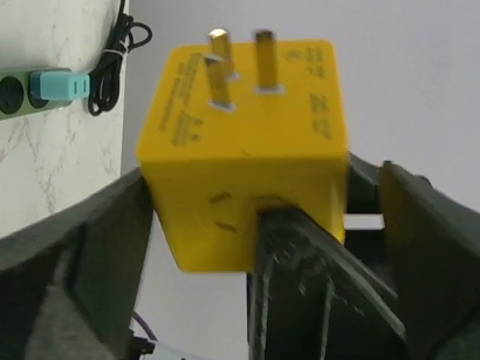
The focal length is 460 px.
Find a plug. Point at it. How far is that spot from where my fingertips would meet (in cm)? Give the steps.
Where the fingertips would meet: pixel (266, 177), depth ≈ 14.9 cm
Plug: pixel (245, 136), depth ≈ 12.9 cm
Forward = object depth - fingertip depth = 12.9 - 14.9 = -2.0 cm
Right of the fingertips ≈ -0.6 cm
Down from the fingertips ≈ -1.4 cm
Distance = √(forward² + right² + down²) = √((-2.0)² + (-0.6)² + (-1.4)²) = 2.5 cm
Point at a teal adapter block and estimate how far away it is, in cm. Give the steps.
Position in the image: (52, 83)
Edges: (60, 70), (60, 100)
Size in pixels = 100 - 70 = 30 px
Actual size ≈ 3.0 cm
Distance from the camera = focal length × actual size / size in pixels = 460 × 3.0 / 30 = 46.0 cm
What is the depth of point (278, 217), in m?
0.134
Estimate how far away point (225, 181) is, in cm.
13.0
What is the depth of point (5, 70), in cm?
43.4
